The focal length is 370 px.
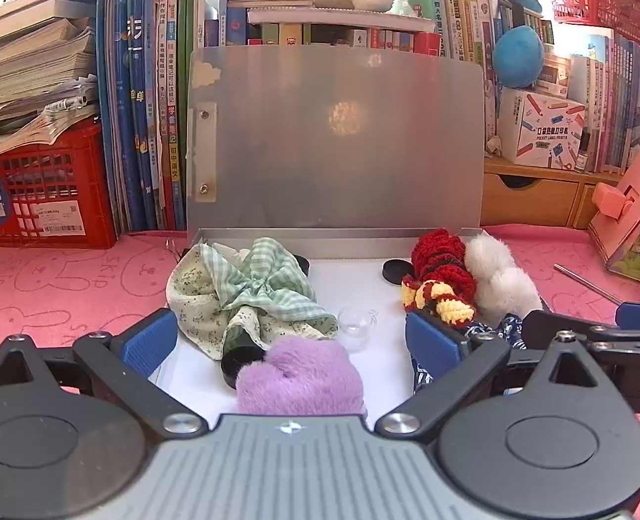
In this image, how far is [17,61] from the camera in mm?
241

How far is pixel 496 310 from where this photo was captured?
26.6cm

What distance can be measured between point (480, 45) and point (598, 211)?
29.9 cm

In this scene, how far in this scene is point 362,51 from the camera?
13.18 inches

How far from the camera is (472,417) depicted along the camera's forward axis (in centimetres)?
6.2

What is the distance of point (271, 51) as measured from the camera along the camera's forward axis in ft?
1.073

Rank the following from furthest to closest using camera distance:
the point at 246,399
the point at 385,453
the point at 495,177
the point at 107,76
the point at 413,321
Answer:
the point at 495,177 > the point at 107,76 > the point at 246,399 > the point at 413,321 > the point at 385,453

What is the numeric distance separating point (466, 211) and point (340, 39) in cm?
23.4

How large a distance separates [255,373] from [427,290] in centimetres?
14.3

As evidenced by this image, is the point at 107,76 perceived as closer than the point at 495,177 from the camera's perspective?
Yes

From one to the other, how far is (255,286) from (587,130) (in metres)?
0.511

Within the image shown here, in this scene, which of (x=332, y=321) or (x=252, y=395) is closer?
(x=252, y=395)

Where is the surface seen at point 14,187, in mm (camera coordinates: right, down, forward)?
(-349, -75, 311)

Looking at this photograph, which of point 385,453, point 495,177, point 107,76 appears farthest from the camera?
point 495,177

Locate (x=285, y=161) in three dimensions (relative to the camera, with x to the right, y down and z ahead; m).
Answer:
(-0.034, -0.098, 0.359)

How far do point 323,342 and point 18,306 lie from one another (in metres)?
0.289

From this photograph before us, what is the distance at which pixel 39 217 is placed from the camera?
1.100ft

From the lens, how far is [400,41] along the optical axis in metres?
0.349

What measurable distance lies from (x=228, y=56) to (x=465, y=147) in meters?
0.269

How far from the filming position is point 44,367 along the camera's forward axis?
6.8 cm

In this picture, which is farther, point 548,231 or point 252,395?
point 548,231

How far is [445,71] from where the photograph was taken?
0.345 metres

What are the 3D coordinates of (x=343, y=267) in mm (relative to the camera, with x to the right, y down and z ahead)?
(23, 8, 364)
